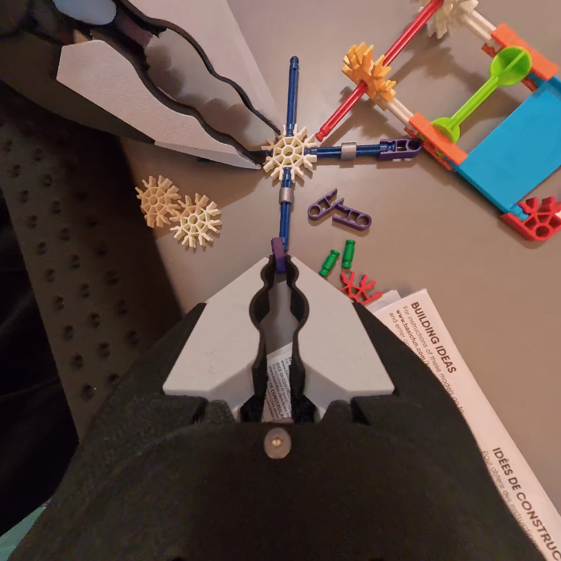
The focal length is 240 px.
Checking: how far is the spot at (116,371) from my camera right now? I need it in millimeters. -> 155 mm.
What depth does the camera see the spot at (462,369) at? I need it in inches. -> 4.7 in.
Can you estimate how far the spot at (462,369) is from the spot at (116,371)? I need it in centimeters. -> 20.5 cm.
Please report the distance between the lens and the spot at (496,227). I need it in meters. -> 0.137 m.
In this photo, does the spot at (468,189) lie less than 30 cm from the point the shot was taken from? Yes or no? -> Yes.
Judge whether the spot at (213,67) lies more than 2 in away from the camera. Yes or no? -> Yes.
